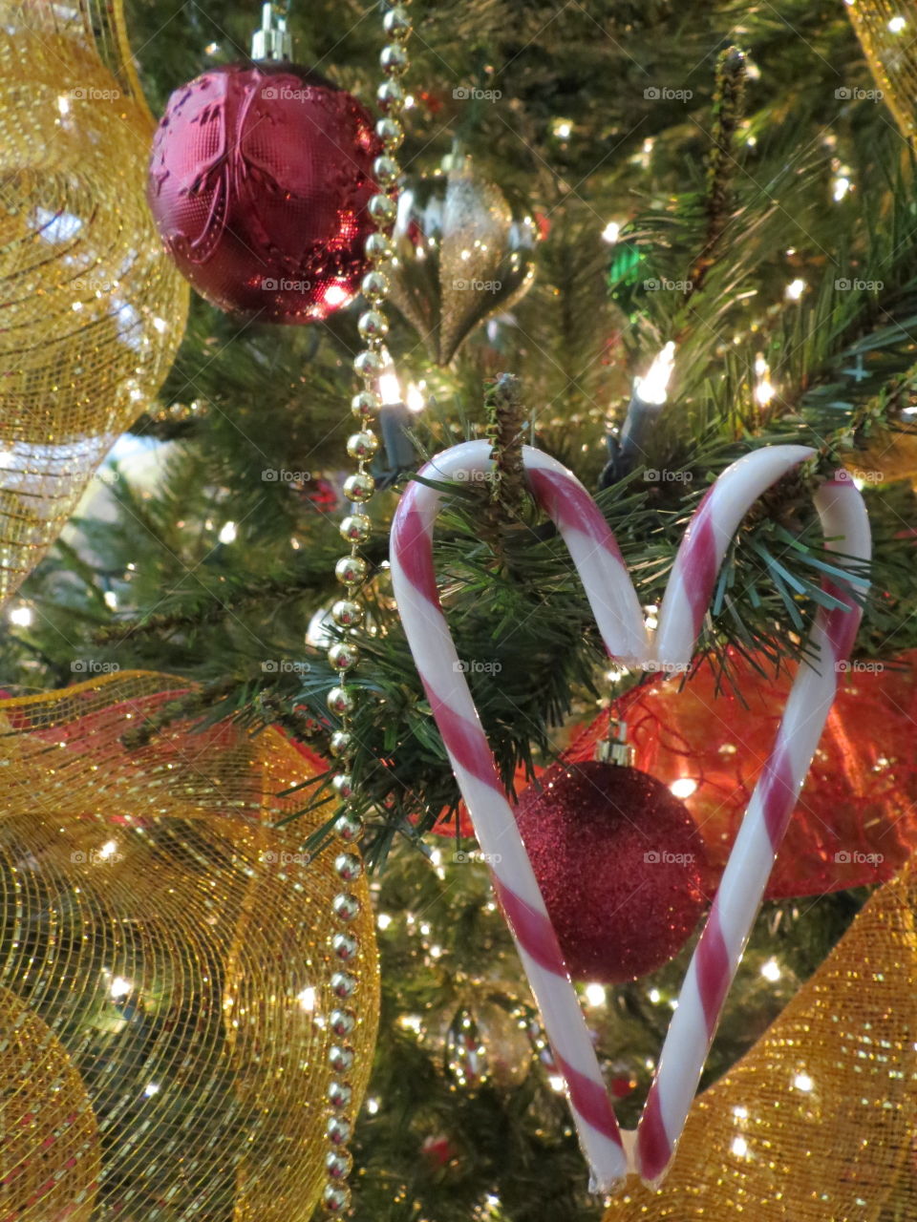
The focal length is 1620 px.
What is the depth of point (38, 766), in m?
0.35
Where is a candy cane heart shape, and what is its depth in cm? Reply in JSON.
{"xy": [649, 655], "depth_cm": 30.6}
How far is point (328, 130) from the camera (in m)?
0.36
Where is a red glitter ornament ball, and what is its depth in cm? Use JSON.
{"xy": [265, 190], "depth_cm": 35.8}
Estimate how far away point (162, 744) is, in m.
0.37
